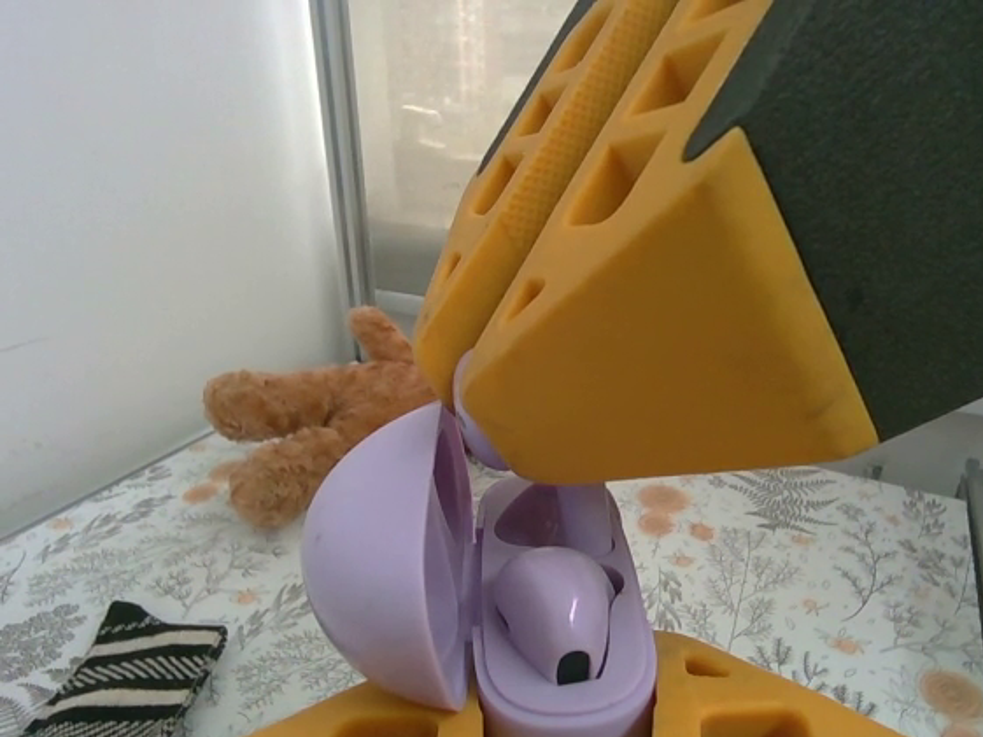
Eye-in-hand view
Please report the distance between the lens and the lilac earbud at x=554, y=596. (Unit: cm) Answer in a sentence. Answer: The z-distance from the camera to the lilac earbud at x=554, y=596 is 7.4 cm.
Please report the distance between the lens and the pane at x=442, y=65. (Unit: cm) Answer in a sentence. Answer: The z-distance from the camera to the pane at x=442, y=65 is 78.7 cm.
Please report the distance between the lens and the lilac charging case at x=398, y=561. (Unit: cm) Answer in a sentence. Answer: The z-distance from the camera to the lilac charging case at x=398, y=561 is 6.8 cm.
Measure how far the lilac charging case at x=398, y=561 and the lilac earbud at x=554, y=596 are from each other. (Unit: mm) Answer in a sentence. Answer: The distance separating the lilac charging case at x=398, y=561 and the lilac earbud at x=554, y=596 is roughly 17 mm.
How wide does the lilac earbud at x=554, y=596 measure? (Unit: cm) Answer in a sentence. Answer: Edge to edge, the lilac earbud at x=554, y=596 spans 1.3 cm.
